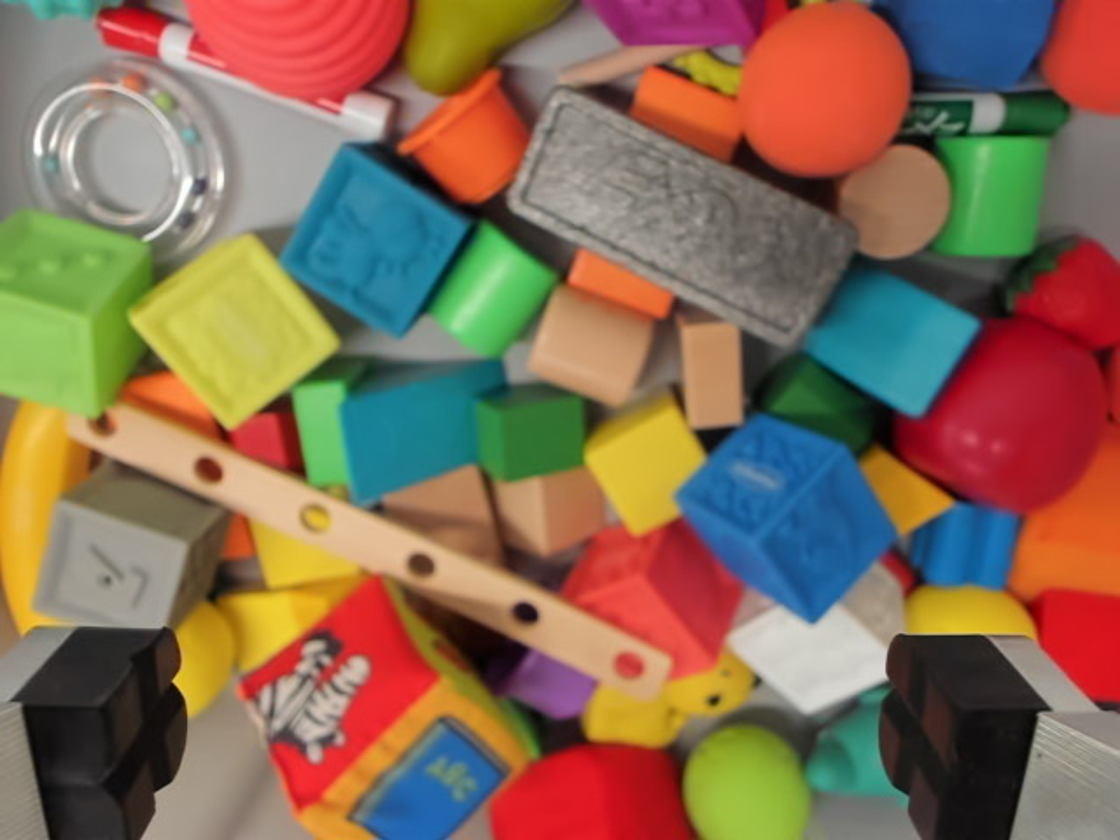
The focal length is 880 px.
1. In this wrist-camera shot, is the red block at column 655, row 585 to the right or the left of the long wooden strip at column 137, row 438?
right
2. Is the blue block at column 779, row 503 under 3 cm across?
Nope.
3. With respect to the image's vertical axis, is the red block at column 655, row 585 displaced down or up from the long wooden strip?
down
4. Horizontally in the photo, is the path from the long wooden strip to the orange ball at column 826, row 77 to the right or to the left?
right
